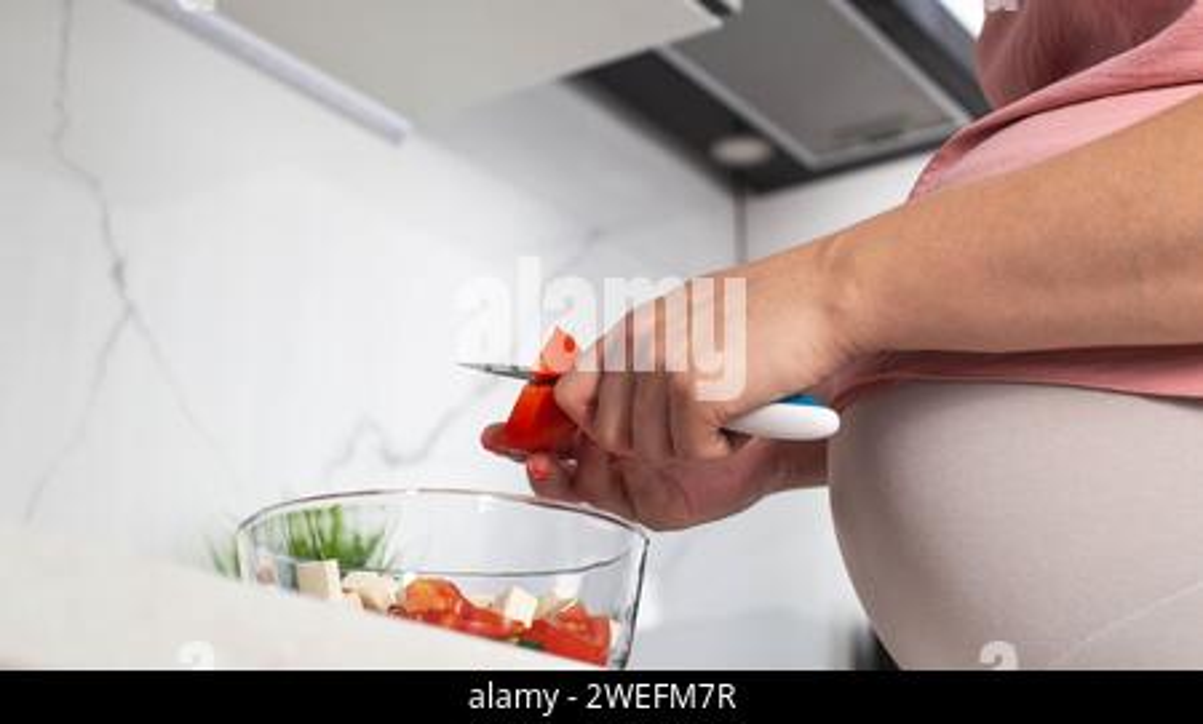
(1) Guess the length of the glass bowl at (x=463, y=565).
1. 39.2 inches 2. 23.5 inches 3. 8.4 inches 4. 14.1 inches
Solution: 3. 8.4 inches
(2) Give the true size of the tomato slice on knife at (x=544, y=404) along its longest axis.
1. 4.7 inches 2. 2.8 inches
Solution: 2. 2.8 inches
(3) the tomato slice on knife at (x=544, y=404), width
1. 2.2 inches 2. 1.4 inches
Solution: 2. 1.4 inches
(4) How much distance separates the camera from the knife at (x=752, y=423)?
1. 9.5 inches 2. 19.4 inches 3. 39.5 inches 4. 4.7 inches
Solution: 3. 39.5 inches
